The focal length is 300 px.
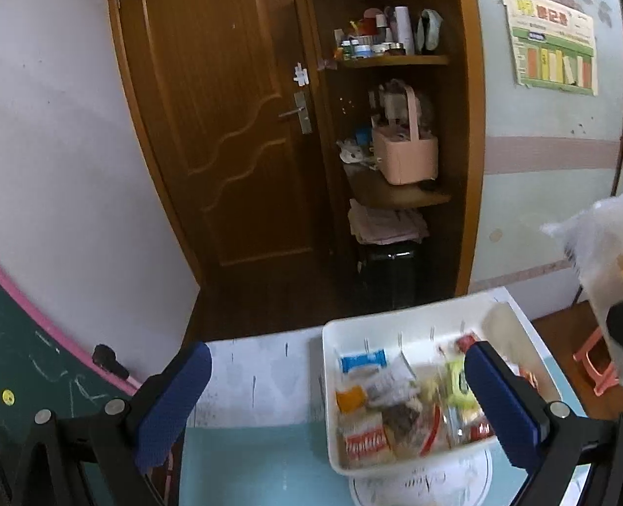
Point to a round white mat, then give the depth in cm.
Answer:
(425, 504), 27.2 cm

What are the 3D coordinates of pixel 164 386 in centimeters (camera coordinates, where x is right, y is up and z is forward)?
(-4.5, -4.0, 7.7)

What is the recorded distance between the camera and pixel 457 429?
0.321m

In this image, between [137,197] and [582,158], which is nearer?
[582,158]

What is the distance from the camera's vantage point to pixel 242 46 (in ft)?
3.423

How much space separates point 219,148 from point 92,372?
3.593 ft

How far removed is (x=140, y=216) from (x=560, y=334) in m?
2.048

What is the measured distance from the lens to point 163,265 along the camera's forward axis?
1373 mm

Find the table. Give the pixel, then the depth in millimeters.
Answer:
(257, 480), 348 millimeters

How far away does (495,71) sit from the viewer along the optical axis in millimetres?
568

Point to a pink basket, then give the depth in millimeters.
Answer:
(407,150), 853 millimeters

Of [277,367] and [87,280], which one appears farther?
[87,280]

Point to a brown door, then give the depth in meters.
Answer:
(218, 120), 1.233 meters

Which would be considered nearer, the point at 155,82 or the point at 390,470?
the point at 390,470

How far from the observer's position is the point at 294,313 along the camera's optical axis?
1535 mm

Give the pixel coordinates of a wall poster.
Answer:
[552,42]

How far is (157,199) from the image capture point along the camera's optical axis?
138.2 centimetres

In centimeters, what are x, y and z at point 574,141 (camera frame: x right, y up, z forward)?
(84.9, 37.7, 65.3)

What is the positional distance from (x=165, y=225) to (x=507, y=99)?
61.10 inches

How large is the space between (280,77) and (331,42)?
26.5cm

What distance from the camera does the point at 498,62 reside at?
21.67 inches

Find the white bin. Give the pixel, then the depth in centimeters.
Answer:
(439, 317), 46.8 centimeters

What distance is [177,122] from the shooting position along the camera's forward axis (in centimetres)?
121.9
